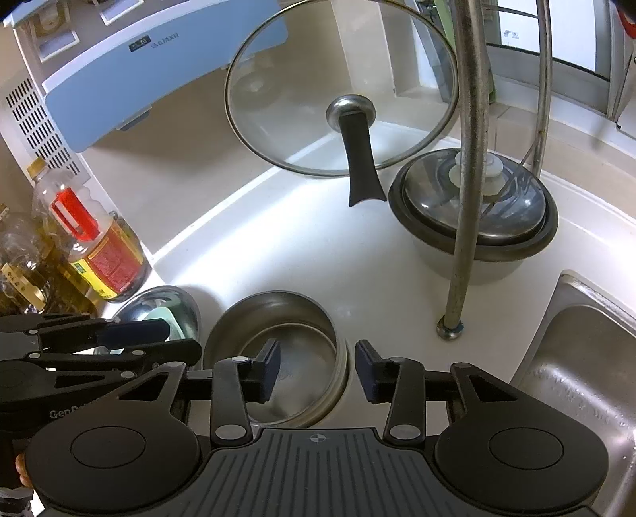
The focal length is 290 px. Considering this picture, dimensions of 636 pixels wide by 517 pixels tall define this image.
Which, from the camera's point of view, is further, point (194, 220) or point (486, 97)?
point (194, 220)

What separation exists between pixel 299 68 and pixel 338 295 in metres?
0.38

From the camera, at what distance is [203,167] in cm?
40.2

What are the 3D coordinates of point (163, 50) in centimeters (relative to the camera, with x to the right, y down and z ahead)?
(-16.1, -24.0, 22.4)

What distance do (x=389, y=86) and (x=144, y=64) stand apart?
399 mm

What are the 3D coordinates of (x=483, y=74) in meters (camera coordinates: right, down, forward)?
(0.084, -0.100, 0.108)

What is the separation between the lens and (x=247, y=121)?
40.0 centimetres

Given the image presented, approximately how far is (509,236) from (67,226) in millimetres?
566

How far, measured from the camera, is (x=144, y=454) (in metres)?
0.04

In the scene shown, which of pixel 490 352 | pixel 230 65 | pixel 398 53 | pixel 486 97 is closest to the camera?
pixel 486 97

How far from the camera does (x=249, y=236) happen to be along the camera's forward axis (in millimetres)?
463

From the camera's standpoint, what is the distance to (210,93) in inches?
13.74

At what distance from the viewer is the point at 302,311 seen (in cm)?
24.7

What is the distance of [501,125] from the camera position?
34.3cm

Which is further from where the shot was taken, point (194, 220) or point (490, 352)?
point (194, 220)

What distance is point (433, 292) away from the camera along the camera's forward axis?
31.3 centimetres

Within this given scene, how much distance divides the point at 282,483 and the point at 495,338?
0.939 feet

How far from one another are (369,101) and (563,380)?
0.50 meters

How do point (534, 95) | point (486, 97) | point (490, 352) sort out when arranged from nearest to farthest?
1. point (486, 97)
2. point (490, 352)
3. point (534, 95)

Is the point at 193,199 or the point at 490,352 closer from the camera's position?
the point at 490,352

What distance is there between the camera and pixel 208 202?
1.424ft

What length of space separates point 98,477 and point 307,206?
46.5 cm

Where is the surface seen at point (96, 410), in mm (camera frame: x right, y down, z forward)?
(-54, 33, 54)
